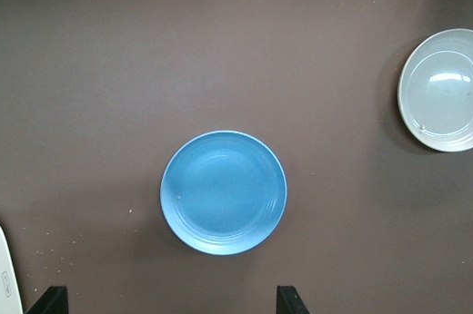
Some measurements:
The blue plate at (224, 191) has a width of 19.7 centimetres.
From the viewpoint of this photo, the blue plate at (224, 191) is 56.6 centimetres away.
